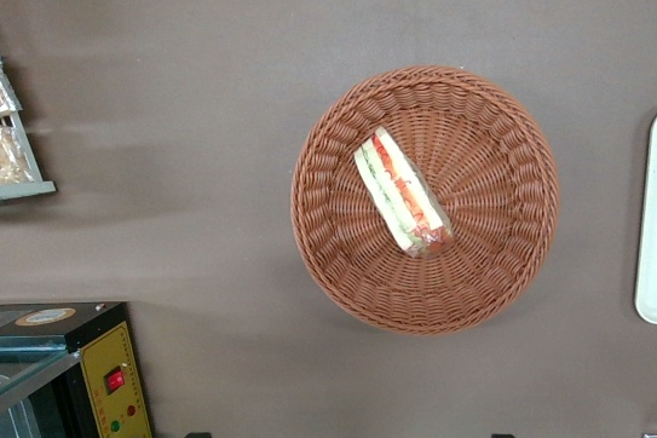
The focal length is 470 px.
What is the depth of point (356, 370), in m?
0.640
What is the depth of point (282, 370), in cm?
64.5
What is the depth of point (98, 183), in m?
0.578
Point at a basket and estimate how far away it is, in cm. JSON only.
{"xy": [479, 150], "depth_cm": 53.1}
